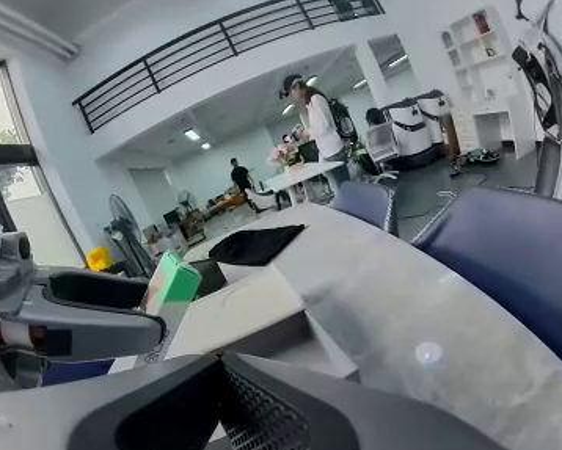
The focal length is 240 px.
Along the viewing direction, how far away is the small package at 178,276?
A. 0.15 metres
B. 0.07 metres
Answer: A.
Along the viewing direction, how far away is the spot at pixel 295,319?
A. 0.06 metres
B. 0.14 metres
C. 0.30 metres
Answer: C.
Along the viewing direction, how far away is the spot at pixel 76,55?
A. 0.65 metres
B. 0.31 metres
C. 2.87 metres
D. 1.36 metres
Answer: C.
